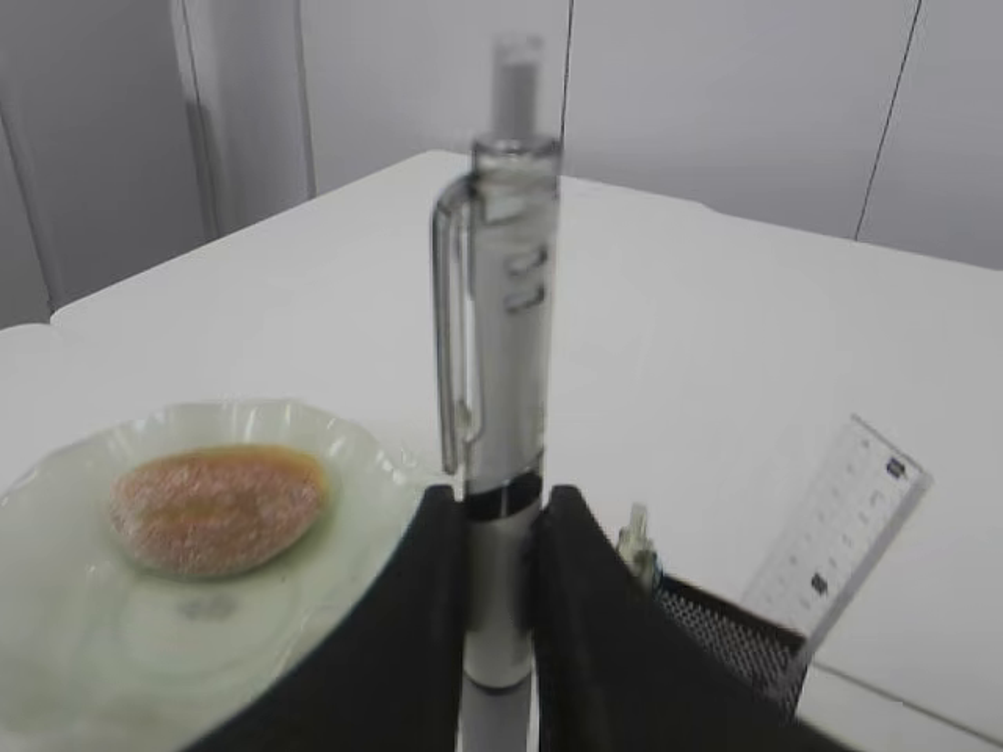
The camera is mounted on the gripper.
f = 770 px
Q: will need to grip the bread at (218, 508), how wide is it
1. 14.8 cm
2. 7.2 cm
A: 2. 7.2 cm
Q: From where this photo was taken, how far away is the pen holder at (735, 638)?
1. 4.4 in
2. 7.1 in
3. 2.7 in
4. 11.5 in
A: 4. 11.5 in
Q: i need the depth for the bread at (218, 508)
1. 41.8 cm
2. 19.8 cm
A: 1. 41.8 cm
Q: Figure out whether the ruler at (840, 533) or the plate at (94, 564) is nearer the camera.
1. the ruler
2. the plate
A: 1. the ruler
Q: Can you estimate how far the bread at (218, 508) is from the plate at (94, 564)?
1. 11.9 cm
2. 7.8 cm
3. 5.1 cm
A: 2. 7.8 cm
